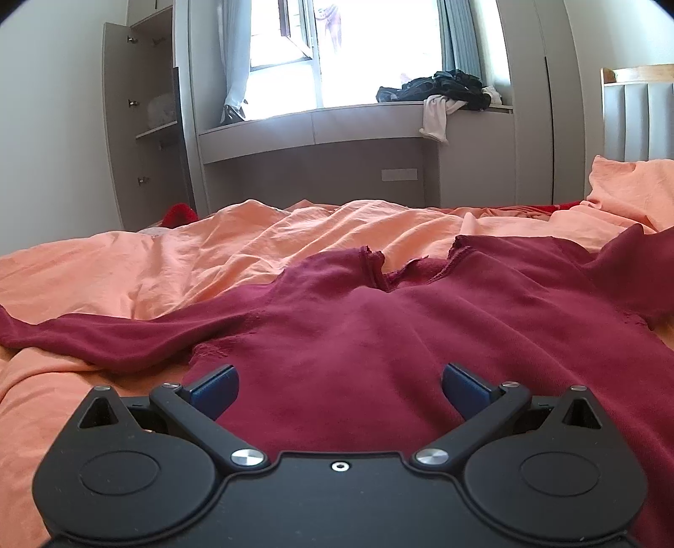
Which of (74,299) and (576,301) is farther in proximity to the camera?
(74,299)

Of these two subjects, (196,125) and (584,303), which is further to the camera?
(196,125)

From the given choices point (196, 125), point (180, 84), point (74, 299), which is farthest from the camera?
point (196, 125)

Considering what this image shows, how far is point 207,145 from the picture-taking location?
1587 millimetres

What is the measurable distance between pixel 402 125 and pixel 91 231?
1.797 metres

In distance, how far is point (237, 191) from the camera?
2.072m

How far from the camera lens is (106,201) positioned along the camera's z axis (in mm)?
1405

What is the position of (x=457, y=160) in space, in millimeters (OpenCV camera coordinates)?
(606, -709, 1521)

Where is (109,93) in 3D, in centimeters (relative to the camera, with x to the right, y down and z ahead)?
(-142.7, -121.0, 122.4)

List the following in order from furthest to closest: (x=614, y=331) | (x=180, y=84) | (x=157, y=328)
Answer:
(x=180, y=84) > (x=157, y=328) > (x=614, y=331)

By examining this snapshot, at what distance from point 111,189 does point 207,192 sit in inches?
24.87

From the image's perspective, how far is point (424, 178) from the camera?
202.3 cm

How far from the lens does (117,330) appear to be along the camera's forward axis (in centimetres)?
28.1

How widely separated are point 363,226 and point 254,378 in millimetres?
374

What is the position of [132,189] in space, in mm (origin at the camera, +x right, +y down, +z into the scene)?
(-1346, -657, 1603)

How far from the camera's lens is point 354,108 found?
1473mm

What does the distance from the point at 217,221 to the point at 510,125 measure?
1598mm

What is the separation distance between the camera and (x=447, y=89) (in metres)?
1.356

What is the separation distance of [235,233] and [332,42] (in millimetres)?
2113

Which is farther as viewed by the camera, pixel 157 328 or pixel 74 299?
pixel 74 299

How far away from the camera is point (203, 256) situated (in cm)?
54.8

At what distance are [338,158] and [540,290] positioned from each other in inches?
79.99

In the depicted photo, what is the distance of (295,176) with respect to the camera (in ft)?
6.930
